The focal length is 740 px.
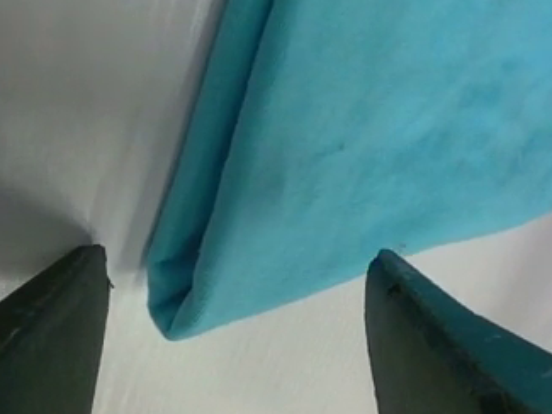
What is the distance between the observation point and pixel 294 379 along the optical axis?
0.26 meters

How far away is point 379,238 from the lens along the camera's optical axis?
20.7 cm

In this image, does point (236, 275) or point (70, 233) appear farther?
point (236, 275)

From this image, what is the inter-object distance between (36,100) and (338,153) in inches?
2.93

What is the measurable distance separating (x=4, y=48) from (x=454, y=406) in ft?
0.26

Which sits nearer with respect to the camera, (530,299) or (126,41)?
(126,41)

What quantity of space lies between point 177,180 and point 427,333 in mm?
67

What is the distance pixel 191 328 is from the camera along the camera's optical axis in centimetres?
16.6

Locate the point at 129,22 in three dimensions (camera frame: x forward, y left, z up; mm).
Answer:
(119, 24, 31)

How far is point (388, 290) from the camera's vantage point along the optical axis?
0.411ft

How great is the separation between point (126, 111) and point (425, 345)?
0.07 meters

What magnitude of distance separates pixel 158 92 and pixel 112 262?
0.133 ft

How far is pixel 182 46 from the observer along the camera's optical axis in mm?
130

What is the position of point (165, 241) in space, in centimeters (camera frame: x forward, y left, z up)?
(15.5, 2.4, -0.7)

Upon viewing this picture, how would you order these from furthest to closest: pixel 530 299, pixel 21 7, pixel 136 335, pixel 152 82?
pixel 530 299, pixel 136 335, pixel 152 82, pixel 21 7

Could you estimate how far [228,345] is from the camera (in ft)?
0.69

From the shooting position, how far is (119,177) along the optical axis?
0.14 m

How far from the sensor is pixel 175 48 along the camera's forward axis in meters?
0.13

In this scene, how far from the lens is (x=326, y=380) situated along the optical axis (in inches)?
10.94

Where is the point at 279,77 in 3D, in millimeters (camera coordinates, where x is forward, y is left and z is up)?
(140, 0, 25)

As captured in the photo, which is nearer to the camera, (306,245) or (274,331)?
(306,245)

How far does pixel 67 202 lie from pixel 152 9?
40 millimetres

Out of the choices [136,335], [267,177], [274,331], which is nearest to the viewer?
[267,177]
